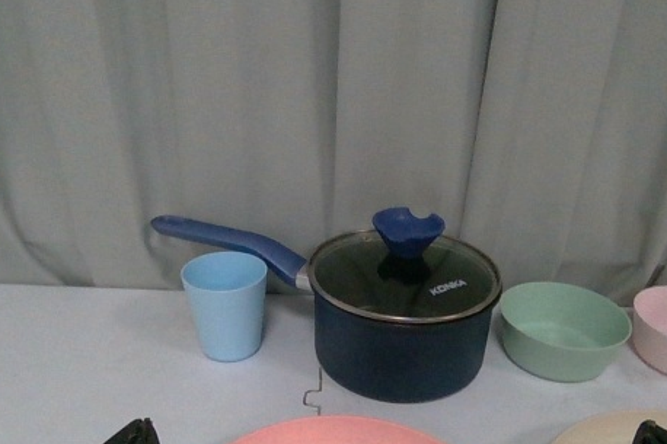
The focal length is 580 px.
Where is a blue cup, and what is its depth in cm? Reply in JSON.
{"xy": [238, 329], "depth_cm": 53.0}
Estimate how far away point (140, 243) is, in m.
0.61
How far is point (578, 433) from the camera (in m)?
0.44
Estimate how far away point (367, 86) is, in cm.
49.8
